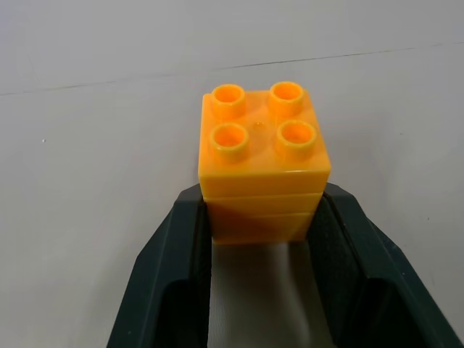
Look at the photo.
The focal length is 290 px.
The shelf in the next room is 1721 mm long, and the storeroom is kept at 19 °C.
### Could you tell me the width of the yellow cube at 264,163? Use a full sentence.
The yellow cube at 264,163 is approximately 3.2cm in width.

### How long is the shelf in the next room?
1721 mm long.

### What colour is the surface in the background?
The surface is light grey.

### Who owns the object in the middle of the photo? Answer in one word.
Unknown.

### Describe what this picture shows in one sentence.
An orange toy block with four round studs on top sits between two dark gripper fingers, with a plain pale surface behind it.

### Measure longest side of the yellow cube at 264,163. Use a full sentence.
Measured along its longest side, the yellow cube at 264,163 is about 4.6cm.

